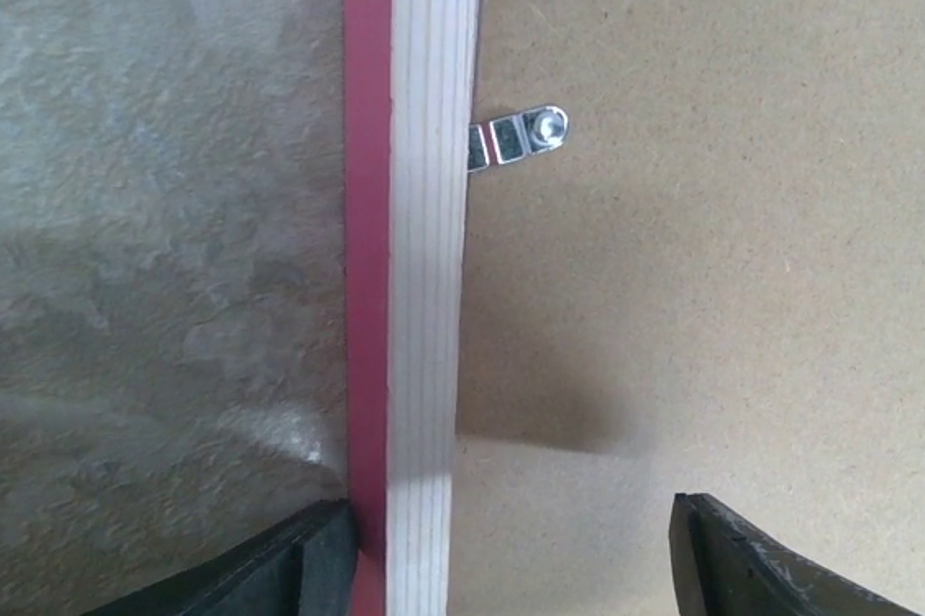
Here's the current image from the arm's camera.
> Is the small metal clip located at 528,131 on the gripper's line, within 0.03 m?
No.
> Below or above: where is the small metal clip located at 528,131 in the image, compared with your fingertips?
Above.
